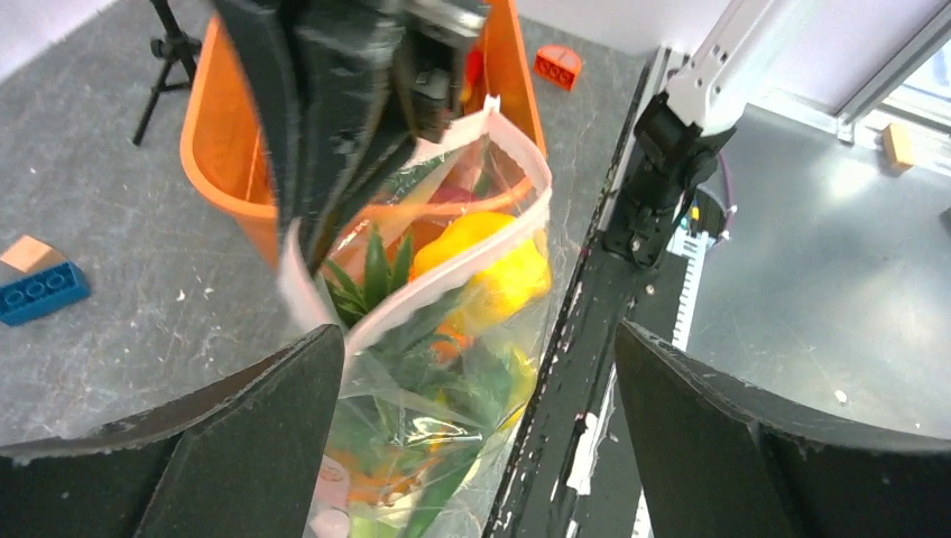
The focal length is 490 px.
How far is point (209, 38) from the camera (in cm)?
40.4
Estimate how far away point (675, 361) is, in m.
0.106
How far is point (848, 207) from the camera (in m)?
0.633
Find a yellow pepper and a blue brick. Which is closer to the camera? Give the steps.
Yellow pepper: at (513, 280), depth ≈ 26.1 cm
Blue brick: at (34, 296), depth ≈ 43.1 cm
Depths: 26.1 < 43.1
Closer to the camera: yellow pepper
